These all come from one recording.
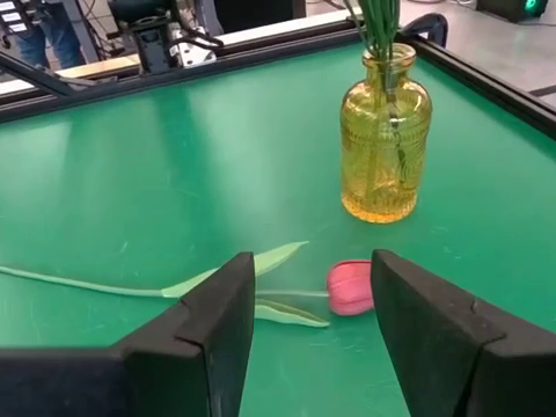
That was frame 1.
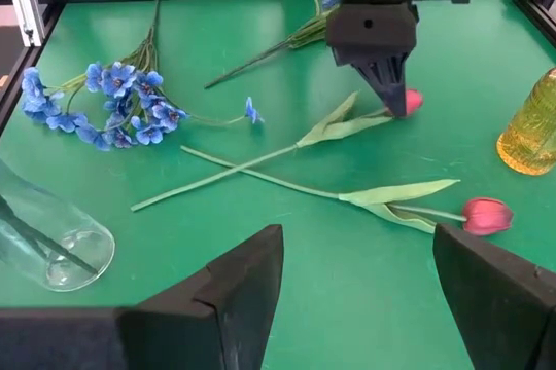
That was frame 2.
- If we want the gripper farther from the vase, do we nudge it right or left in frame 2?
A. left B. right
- B
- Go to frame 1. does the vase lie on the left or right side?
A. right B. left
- A
